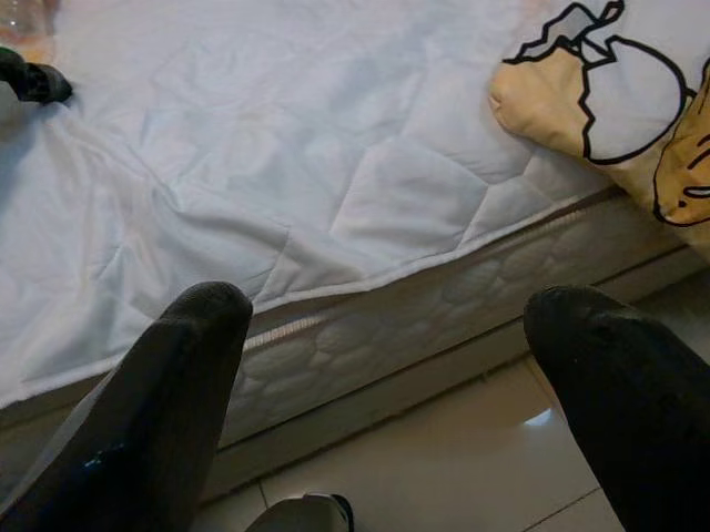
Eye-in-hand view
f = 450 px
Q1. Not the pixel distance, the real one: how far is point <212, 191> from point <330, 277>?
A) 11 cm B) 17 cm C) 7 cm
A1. A)

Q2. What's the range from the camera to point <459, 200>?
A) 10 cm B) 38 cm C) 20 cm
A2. B)

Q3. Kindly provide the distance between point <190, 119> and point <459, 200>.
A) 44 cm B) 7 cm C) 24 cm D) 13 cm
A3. C)

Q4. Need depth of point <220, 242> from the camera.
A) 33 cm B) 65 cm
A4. A)

